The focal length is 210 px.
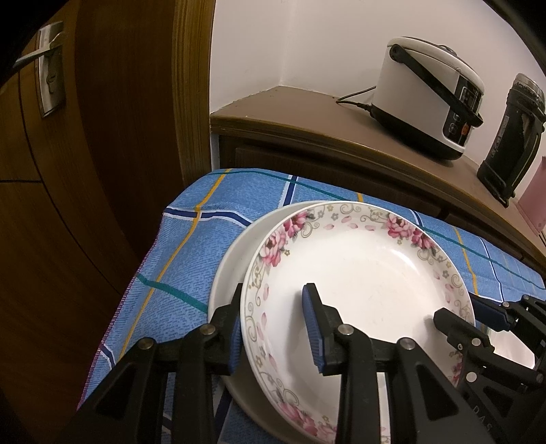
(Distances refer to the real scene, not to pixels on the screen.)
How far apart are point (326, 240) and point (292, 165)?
150 millimetres

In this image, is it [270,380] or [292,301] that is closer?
[270,380]

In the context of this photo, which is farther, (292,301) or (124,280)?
(124,280)

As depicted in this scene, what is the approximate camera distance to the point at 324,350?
6.6 centimetres

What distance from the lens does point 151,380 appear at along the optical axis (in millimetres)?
49

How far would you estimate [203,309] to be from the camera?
11.6 cm

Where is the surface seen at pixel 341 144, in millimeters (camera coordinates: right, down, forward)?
(80, -108, 226)

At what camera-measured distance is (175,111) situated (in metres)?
0.16

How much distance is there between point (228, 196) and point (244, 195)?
0.02 m

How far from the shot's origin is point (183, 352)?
0.200ft

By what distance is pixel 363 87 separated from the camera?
0.44m

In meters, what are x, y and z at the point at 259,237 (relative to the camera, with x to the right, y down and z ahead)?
(-0.011, 0.002, 0.151)

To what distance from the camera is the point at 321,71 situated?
44.2cm

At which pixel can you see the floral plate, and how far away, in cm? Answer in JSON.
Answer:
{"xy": [362, 273], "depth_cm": 14.0}

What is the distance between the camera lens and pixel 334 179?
0.861 ft

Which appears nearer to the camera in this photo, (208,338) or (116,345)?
(208,338)

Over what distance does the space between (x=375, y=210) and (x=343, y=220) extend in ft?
0.10

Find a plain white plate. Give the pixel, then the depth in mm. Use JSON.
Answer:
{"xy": [235, 253], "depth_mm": 138}

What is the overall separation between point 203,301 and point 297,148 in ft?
0.69
